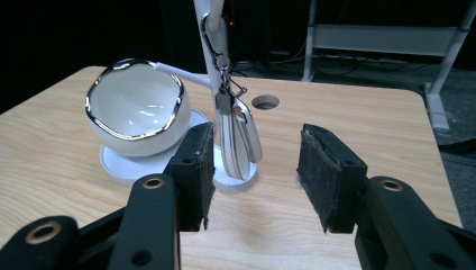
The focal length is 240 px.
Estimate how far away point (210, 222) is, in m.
0.270
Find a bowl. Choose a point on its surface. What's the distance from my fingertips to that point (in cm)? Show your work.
Where the fingertips would meet: at (256, 153), depth ~ 11.2 cm
Bowl: at (137, 101), depth ~ 36.7 cm
Ahead = object depth - fingertip depth = 36.7 - 11.2 = 25.5 cm
Right of the fingertips ~ -15.9 cm
Down from the fingertips ~ -5.9 cm
Distance = sqrt(ahead**2 + right**2 + down**2) = sqrt(25.5**2 + (-15.9)**2 + (-5.9)**2) = 30.6 cm
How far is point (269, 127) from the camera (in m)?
0.384
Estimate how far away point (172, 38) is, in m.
1.672
